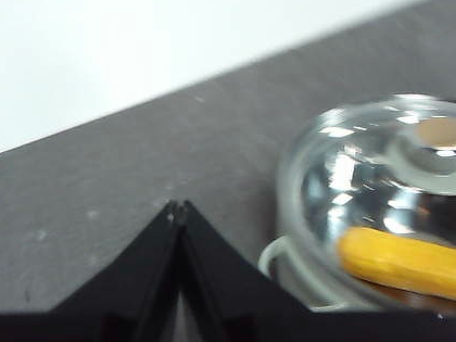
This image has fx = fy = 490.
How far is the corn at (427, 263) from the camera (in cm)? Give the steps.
Real span ≈ 4.2 cm
Edge pixels: (421, 293), (432, 242)
Span in the image = √((432 − 421)² + (293 − 242)²) = 52 px
Depth = focal length × real span ÷ span in the image = 490 × 4.2 ÷ 52 = 39.6 cm
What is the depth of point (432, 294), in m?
0.398
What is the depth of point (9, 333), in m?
0.054
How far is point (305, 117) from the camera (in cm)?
70.3
